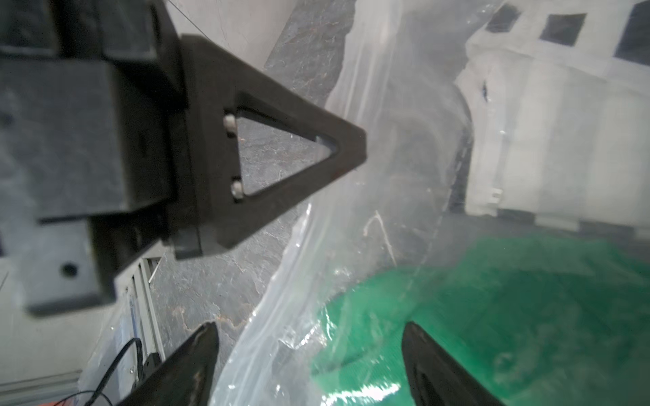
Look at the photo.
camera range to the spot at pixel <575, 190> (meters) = 0.138
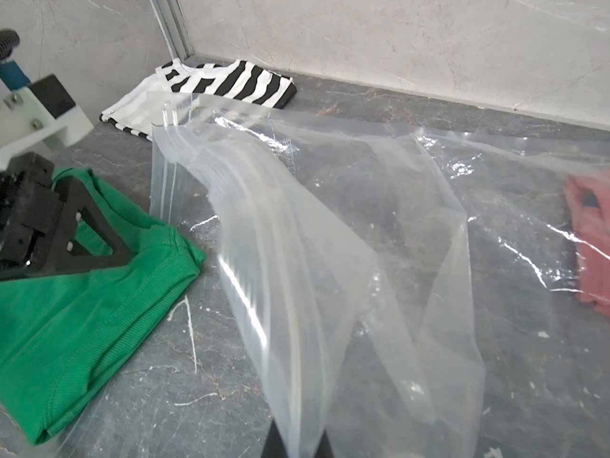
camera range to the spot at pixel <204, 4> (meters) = 0.569
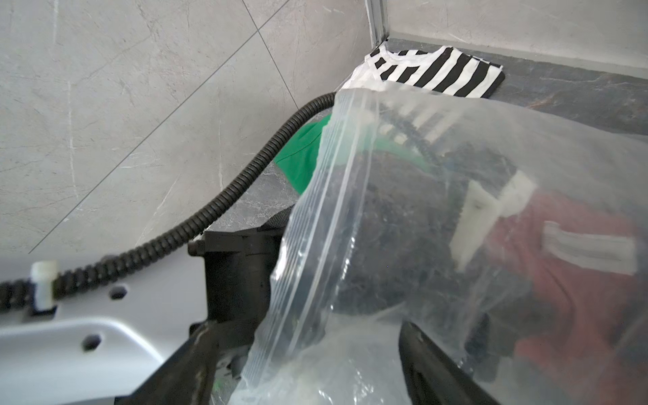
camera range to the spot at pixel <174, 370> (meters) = 0.066
